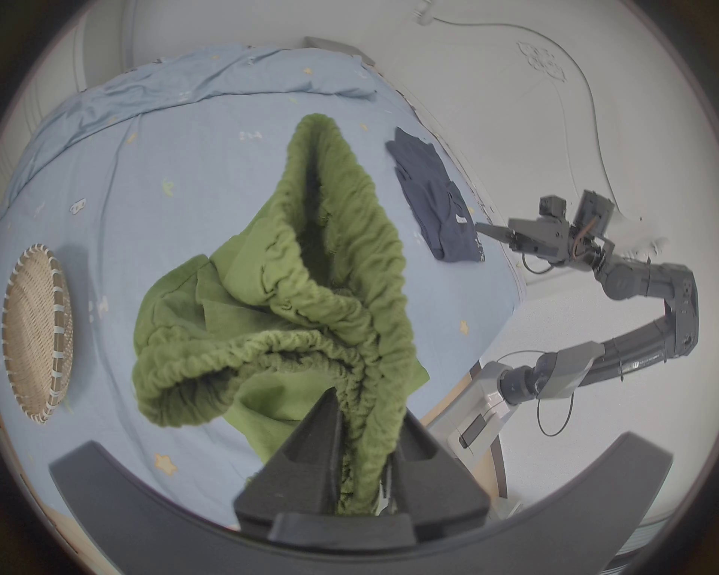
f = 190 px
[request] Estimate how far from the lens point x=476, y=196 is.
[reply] The distance between the camera and point x=476, y=196 comes out to 0.648 m.
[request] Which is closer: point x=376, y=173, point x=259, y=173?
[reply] Of point x=259, y=173 and point x=376, y=173, the one nearer the lens is point x=259, y=173.
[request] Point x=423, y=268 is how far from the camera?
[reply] From where the picture was taken, point x=423, y=268 is about 0.413 m away.
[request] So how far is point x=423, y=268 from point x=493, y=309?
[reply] The Euclidean distance from point x=423, y=268 to point x=493, y=309 measures 0.287 m.
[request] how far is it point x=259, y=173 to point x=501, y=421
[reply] The vector from point x=259, y=173 to point x=501, y=421 has a length of 0.751 m.
